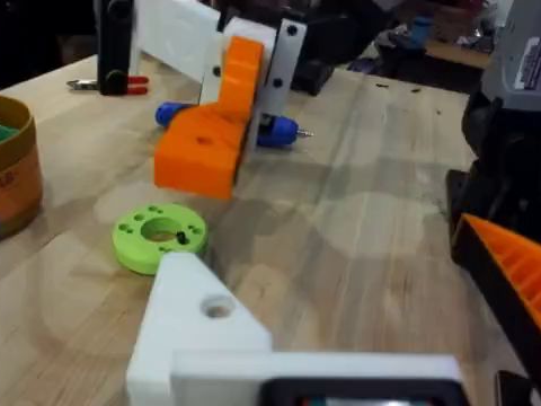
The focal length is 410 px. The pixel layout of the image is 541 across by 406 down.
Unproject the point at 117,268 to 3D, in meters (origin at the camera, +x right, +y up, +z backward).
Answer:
(-0.139, -0.060, -0.373)

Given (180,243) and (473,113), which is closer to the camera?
(180,243)

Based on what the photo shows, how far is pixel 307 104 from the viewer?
2.462ft

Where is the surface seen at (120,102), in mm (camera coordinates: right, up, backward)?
(-245, 164, -669)

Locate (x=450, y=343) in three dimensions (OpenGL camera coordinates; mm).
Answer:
(152, -118, -346)

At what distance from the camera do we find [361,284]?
1.280ft

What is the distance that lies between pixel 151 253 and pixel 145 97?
414mm

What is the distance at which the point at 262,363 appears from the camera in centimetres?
10.1

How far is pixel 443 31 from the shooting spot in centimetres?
170.6

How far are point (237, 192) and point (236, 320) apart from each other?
0.369 meters

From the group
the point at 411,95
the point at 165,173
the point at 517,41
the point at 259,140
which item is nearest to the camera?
the point at 165,173

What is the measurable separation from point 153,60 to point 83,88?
201mm

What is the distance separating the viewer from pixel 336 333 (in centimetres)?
34.1

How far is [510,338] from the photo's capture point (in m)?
0.167

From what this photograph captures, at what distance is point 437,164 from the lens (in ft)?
2.008

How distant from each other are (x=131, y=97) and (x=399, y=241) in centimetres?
49.7

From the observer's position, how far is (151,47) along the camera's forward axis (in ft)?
1.159

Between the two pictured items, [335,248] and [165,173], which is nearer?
[165,173]

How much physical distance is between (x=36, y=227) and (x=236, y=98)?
293mm

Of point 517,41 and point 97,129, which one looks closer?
point 517,41

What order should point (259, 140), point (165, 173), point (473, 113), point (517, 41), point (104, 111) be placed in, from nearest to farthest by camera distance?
point (165, 173)
point (517, 41)
point (473, 113)
point (259, 140)
point (104, 111)

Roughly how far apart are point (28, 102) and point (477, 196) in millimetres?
646

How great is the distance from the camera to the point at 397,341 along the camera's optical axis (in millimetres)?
341
